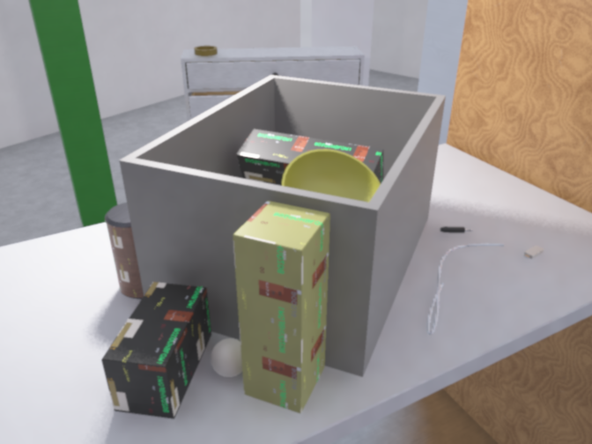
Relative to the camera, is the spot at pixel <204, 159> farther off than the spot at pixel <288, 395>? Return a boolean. true
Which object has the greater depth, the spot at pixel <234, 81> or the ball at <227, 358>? the spot at pixel <234, 81>
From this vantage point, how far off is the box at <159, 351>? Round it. about 54cm
